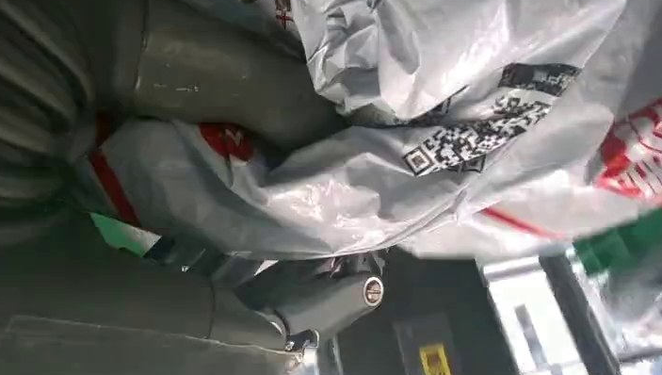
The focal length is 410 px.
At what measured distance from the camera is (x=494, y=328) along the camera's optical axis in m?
0.38

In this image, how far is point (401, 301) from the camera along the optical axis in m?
0.39

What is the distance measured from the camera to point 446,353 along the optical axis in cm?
36.7

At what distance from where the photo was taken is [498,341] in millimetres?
372

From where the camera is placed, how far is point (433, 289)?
39.8 centimetres

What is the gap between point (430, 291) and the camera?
397mm

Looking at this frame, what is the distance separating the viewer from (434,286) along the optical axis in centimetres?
39.9

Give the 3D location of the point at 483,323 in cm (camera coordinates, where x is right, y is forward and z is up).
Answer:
(14.6, 38.1, -13.1)

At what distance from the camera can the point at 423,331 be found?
378 millimetres

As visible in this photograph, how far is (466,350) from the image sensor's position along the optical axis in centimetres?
36.9

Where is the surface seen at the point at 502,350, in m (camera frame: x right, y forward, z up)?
(0.160, 0.367, -0.152)
